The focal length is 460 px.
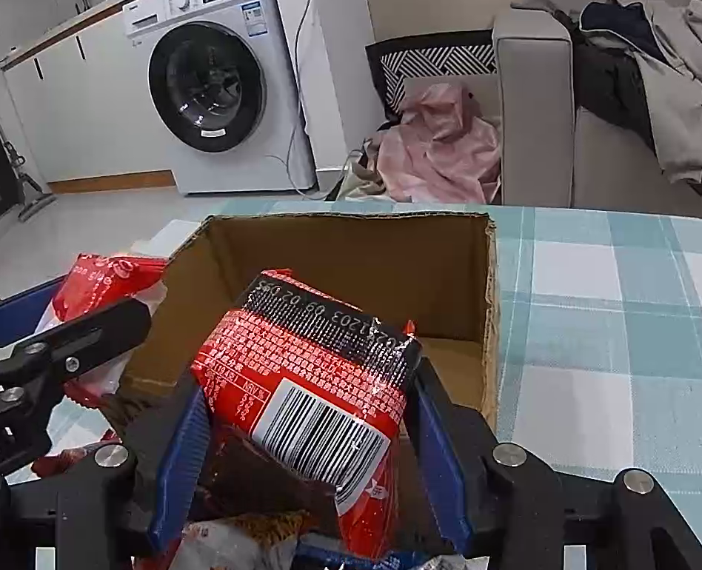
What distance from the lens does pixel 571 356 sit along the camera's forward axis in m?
0.310

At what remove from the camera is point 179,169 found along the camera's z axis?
5.990 feet

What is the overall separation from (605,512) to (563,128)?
120.5cm

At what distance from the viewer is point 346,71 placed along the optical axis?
1.541m

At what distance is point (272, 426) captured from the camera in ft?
0.332

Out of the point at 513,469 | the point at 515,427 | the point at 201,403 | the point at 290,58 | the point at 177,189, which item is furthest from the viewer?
the point at 177,189

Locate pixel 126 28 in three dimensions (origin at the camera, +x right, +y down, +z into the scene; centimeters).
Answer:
(-87.0, -100.9, 142.0)

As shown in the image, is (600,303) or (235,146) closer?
(600,303)

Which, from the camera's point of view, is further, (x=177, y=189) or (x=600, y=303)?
(x=177, y=189)

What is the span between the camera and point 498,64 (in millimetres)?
1015

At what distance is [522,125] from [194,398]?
3.958 ft

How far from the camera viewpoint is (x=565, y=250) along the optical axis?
0.408 metres

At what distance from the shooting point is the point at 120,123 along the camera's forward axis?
180.9 cm

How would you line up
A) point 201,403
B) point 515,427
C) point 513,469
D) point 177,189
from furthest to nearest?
1. point 177,189
2. point 515,427
3. point 201,403
4. point 513,469

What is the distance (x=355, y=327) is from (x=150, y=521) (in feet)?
0.217

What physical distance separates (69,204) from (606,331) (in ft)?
8.354

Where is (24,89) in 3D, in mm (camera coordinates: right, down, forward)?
(-1806, -1075, 1871)

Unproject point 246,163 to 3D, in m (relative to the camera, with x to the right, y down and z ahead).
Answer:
(-0.404, -0.474, 1.706)

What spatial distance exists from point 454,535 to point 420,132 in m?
1.817

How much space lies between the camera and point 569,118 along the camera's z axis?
103.3 centimetres

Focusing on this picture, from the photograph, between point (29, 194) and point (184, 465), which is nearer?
point (184, 465)

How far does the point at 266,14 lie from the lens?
1278 millimetres

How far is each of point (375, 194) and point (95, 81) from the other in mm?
1398
